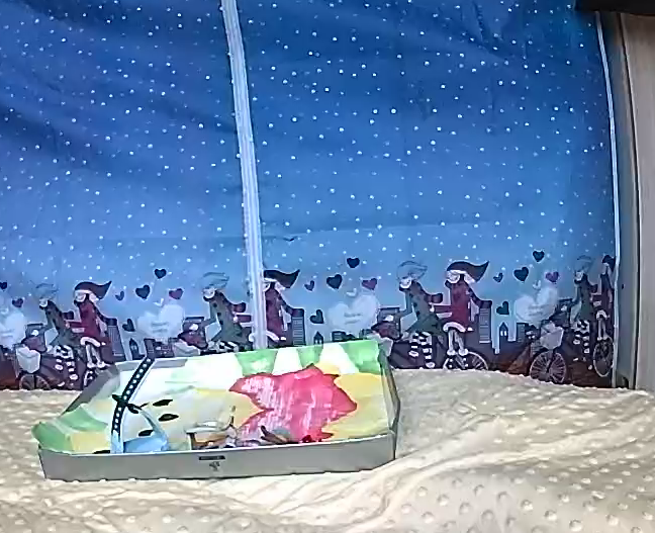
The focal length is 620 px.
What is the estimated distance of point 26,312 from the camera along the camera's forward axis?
4.045 feet

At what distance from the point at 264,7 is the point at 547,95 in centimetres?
58.8

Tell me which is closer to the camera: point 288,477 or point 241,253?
point 288,477

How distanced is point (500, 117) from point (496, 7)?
248 millimetres

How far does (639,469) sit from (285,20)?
1039 millimetres

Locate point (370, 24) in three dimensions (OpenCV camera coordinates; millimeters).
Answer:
(91, -491, 1187)

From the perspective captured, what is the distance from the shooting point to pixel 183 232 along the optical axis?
3.998ft

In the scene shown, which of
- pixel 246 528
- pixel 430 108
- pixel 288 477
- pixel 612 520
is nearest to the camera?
pixel 612 520

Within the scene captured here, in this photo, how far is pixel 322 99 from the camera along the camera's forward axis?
3.961 ft

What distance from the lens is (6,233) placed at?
4.044 feet

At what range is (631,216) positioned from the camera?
1.291 metres

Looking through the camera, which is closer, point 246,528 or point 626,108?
point 246,528

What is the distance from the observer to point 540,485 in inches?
17.78

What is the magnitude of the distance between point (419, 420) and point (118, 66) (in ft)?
3.260

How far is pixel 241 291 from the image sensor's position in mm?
1213

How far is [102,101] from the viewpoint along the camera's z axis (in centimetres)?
122.3

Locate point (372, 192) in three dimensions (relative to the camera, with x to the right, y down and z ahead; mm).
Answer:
(88, -145, 1207)

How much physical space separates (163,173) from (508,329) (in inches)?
29.70

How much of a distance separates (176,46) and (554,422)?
1025 mm

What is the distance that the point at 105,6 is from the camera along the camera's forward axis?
1.206 m

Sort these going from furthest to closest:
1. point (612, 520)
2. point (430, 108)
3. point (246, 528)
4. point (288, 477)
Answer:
point (430, 108) > point (288, 477) > point (246, 528) > point (612, 520)

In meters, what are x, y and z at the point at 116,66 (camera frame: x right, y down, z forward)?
(-0.428, -0.441, 1.220)
